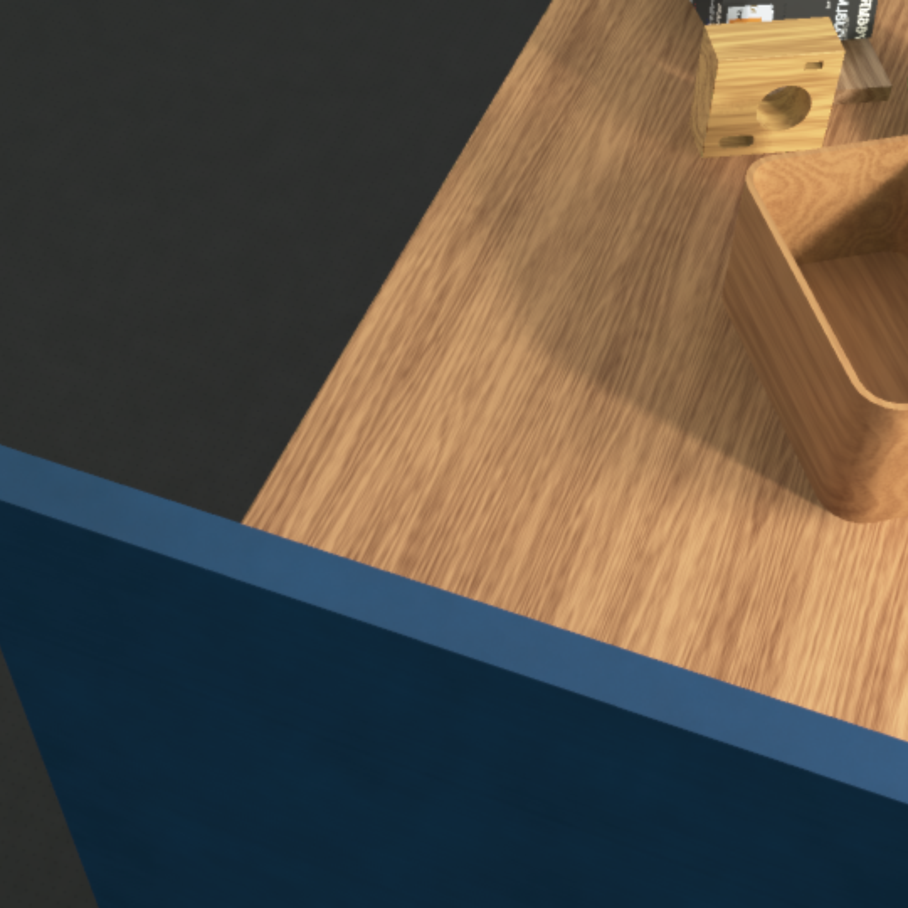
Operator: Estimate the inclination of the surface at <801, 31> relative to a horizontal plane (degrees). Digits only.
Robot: 0
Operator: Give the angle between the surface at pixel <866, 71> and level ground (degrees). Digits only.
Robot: 0
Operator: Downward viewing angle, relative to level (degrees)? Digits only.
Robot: 51
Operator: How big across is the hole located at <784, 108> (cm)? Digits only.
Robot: 3.3
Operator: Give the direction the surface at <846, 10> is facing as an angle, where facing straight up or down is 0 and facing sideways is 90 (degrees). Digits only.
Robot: 80
